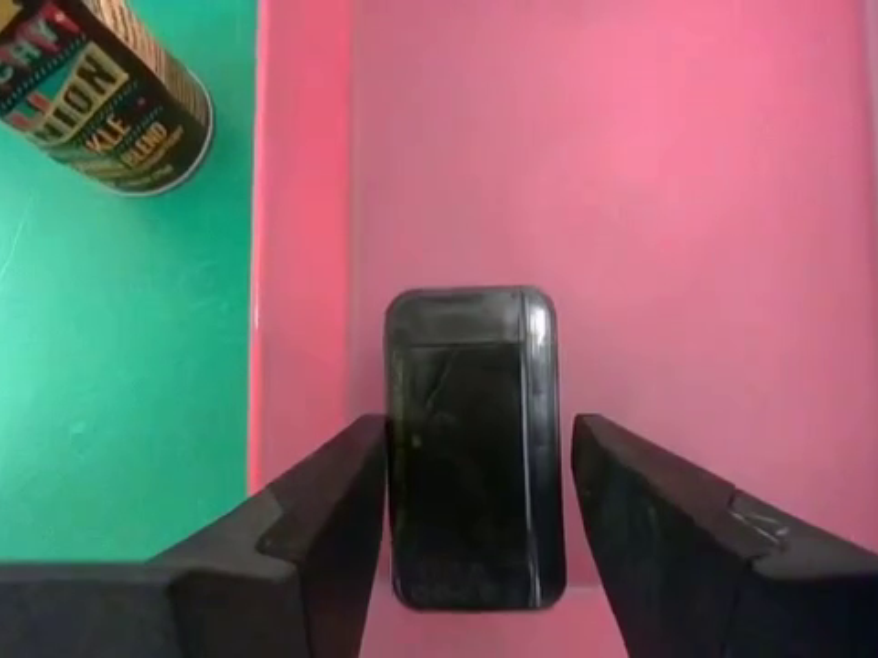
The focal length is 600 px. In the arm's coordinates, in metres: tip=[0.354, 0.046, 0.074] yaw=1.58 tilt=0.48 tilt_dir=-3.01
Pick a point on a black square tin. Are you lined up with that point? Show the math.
Black square tin: pixel (471, 448)
Spot straight below the gripper: (482, 437)
Offset right in the image ≈ -0.002 m
Offset up in the image ≈ -0.002 m
Image right, in the arm's axes = (cos(yaw), sin(yaw)) = (cos(1.58), sin(1.58)) = (-0.009, 1.000)
Image up, in the arm's axes = (-sin(yaw), cos(yaw)) = (-1.000, -0.009)
Move = offset right * image right + offset up * image up = -0.002 * (-0.009, 1.000) + (-0.002) * (-1.000, -0.009) = (0.002, -0.002) m
New position = tip + move = (0.354, 0.046) + (0.002, -0.002) = (0.356, 0.044) m
Distance to move = sqrt(0.002^2 + (-0.002)^2) = 0.003 m
Lined up (within 0.02 m)? 0.003 < 0.02, so yes
